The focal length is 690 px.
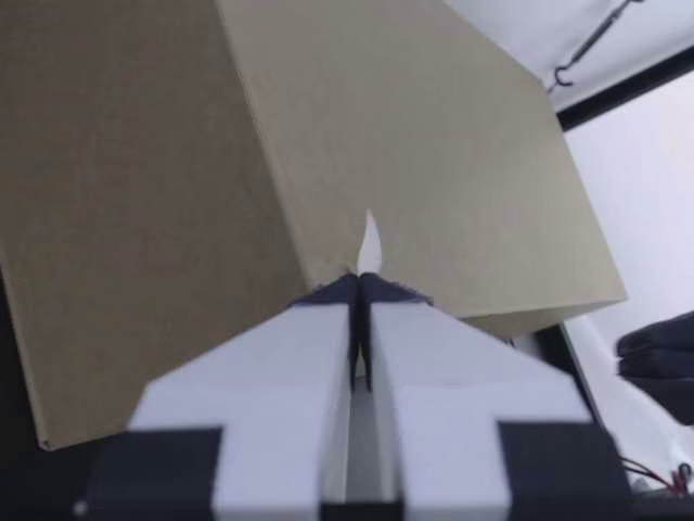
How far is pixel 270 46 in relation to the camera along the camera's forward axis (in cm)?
20.5

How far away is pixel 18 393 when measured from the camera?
227 millimetres

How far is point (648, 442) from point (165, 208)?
783 millimetres

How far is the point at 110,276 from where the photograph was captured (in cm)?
20.7

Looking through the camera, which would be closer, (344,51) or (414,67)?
(344,51)

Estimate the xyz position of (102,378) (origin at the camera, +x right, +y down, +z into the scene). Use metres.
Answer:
(-0.080, 0.037, 0.209)

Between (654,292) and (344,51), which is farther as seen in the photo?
(654,292)

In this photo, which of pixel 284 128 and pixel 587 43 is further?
pixel 587 43

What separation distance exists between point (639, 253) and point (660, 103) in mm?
156

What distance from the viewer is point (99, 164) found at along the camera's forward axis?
0.694 ft

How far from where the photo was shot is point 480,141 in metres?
0.34

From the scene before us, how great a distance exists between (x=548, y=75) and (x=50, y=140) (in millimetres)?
519

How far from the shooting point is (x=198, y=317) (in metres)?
0.19

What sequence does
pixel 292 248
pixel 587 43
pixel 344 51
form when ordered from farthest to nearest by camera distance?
pixel 587 43 → pixel 344 51 → pixel 292 248

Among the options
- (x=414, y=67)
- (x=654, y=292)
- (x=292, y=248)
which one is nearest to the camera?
(x=292, y=248)

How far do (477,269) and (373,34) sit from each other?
0.340 ft

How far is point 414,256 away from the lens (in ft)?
0.75

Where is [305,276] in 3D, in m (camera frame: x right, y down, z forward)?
(-0.016, 0.005, 0.171)

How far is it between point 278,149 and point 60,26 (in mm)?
98

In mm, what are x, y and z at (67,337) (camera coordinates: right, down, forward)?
(-94, 25, 217)

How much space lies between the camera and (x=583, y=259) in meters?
0.43

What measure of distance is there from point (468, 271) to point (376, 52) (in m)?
0.09

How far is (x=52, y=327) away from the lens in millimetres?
221
